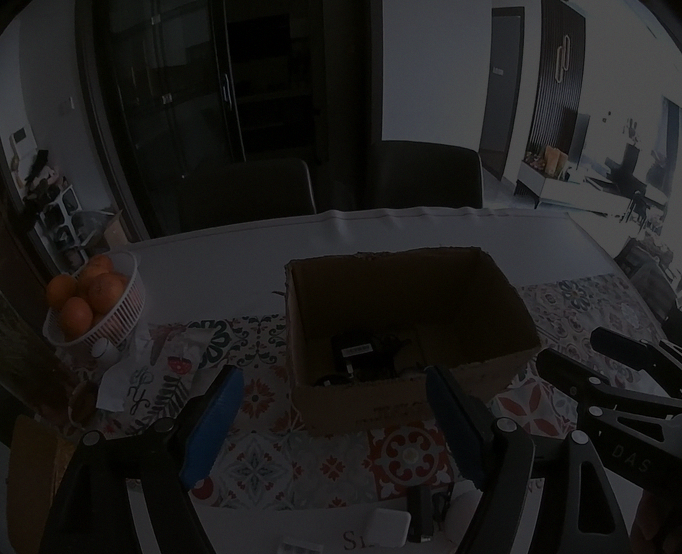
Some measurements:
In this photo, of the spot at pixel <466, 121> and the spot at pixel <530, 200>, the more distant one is the spot at pixel <530, 200>.
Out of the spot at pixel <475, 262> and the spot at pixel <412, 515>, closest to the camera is the spot at pixel <412, 515>.
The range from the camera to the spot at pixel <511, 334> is 26.0 cm.
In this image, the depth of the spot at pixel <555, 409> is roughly 28.9 cm.
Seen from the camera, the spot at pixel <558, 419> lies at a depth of 27.7 cm.
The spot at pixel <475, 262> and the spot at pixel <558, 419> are 26.9 cm apart.
